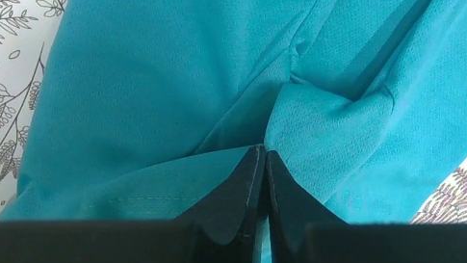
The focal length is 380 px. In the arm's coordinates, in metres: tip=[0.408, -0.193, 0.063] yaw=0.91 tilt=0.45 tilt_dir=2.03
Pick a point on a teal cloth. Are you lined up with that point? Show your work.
Teal cloth: pixel (356, 24)
Where the gripper would land: (250, 117)
Error right in the picture: about 0.051 m
Error up in the picture: about 0.040 m
Picture right, in the arm's axes = (cos(yaw), sin(yaw)) = (cos(0.91), sin(0.91)) = (0.614, 0.790)
Picture up, in the arm's axes = (-sin(yaw), cos(yaw)) = (-0.790, 0.614)
Move = error right * picture right + error up * picture up = 0.051 * (0.614, 0.790) + 0.040 * (-0.790, 0.614) = (0.000, 0.065) m
New position = tip + move = (0.408, -0.193) + (0.000, 0.065) = (0.408, -0.128) m
Distance to move = sqrt(0.000^2 + 0.065^2) = 0.065 m
Lined up (within 0.02 m)? 0.065 >= 0.02, so no
